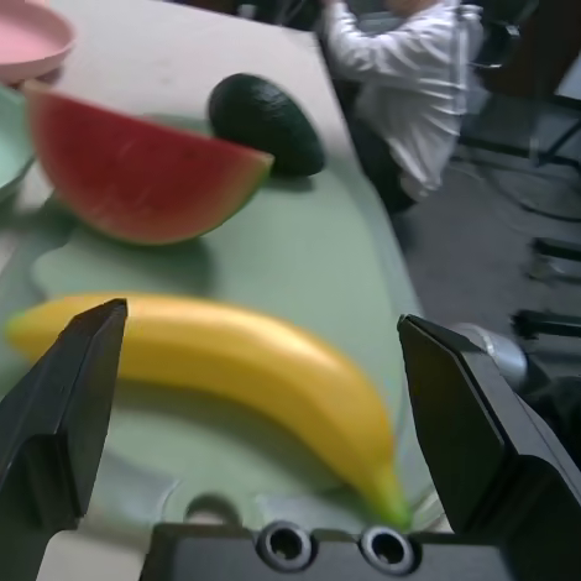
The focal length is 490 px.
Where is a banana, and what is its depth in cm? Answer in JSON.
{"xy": [245, 357], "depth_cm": 17.6}
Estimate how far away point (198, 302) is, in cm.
18.8
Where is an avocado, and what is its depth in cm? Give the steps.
Location: (254, 114)
Edges: (213, 90), (324, 159)
Apparent size = √((324 - 213)² + (159 - 90)²) = 131 px
True size ≈ 9.3 cm
Depth = focal length · true size / apparent size = 490 · 9.3 / 131 = 34.8 cm
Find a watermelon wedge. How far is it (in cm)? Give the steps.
Location: (150, 184)
Edges: (35, 147), (238, 210)
Apparent size = √((238 - 35)² + (210 - 147)²) = 213 px
True size ≈ 10.0 cm
Depth = focal length · true size / apparent size = 490 · 10.0 / 213 = 23.0 cm
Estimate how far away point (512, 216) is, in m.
1.938
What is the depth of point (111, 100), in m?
0.407
